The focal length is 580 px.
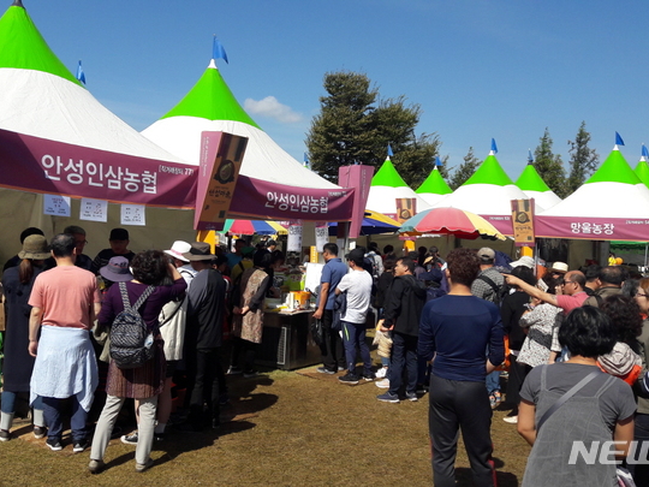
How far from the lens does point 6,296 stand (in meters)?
4.54

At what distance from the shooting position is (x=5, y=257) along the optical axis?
310 inches

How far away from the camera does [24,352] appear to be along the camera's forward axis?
15.0ft

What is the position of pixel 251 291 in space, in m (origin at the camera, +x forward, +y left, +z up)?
(6.58, 0.83, -0.55)

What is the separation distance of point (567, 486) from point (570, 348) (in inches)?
21.4

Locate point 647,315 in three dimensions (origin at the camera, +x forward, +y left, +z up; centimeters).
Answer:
(378, -210, -47)

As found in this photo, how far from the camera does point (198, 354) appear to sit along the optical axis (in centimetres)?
493

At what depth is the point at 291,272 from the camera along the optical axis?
9423 mm

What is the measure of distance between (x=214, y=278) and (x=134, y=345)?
1.26 metres

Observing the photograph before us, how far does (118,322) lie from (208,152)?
120 inches

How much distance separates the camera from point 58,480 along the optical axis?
3930 millimetres

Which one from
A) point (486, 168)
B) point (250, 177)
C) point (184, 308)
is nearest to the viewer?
point (184, 308)

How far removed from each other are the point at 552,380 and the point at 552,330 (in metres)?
2.69

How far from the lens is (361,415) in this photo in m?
5.83

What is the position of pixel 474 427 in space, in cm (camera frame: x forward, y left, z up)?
(324, -84, -103)

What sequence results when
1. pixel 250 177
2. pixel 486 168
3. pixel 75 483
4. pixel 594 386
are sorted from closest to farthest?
pixel 594 386
pixel 75 483
pixel 250 177
pixel 486 168

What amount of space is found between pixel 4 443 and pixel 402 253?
1513cm

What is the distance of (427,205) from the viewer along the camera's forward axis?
18316 millimetres

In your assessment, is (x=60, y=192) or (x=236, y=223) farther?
(x=236, y=223)

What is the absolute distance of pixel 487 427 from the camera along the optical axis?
129 inches

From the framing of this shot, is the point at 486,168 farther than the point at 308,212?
Yes

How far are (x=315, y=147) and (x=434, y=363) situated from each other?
2987cm

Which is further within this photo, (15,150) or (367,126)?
(367,126)
